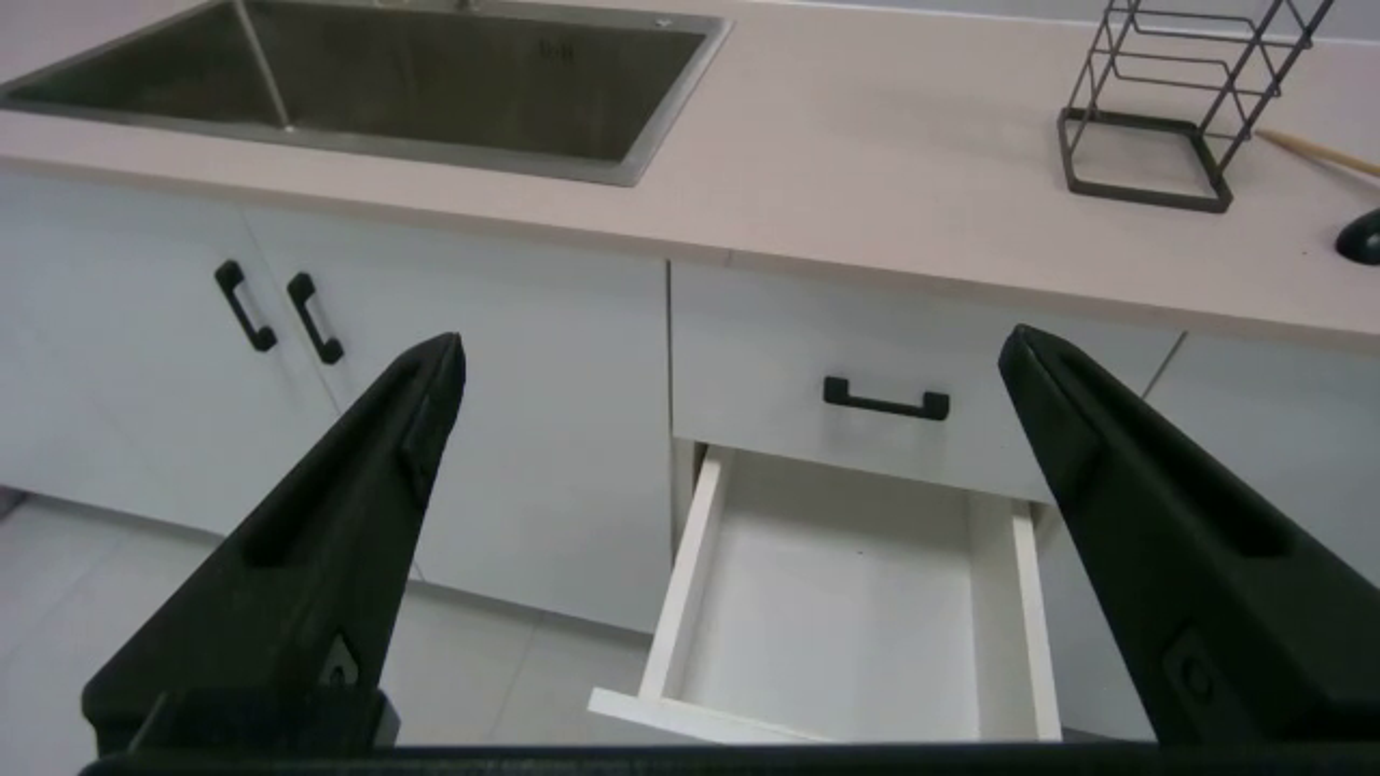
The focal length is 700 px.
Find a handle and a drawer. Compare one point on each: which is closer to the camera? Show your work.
Handle: at (932, 410), depth: about 57.6 cm
Drawer: at (850, 628), depth: about 74.2 cm
Depths: 57.6 < 74.2
Answer: handle
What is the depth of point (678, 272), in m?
0.55
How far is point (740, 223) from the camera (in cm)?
53.2
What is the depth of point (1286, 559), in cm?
8.0
